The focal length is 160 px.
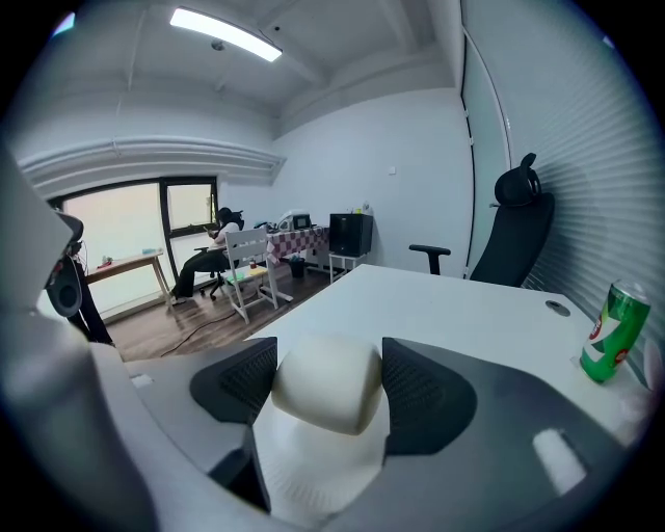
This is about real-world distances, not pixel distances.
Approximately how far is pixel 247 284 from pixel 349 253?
1603mm

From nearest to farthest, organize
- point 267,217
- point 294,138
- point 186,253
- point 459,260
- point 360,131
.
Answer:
1. point 459,260
2. point 360,131
3. point 186,253
4. point 294,138
5. point 267,217

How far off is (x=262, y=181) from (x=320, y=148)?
1417mm

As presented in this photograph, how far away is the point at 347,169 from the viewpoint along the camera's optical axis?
6.533 feet

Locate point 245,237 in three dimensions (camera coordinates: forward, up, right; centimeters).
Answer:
(122.0, 20.7, -71.5)

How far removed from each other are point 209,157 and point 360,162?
2.35 m

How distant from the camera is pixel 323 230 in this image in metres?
1.97

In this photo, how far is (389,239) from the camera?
1946 millimetres

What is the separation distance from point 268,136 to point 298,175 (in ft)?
4.18

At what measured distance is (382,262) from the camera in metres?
2.08

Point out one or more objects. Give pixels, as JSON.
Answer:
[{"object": "plate", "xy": [318, 473]}, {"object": "bun", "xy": [326, 379]}]

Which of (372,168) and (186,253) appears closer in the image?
(372,168)

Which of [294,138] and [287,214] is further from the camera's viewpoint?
[294,138]

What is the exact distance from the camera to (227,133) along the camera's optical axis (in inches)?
75.94

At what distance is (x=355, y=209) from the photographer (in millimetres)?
2080

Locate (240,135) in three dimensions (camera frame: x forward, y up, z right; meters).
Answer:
(2.128, 2.295, -1.623)

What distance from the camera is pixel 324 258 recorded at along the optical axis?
8.376 feet

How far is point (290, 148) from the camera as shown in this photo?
2445 mm
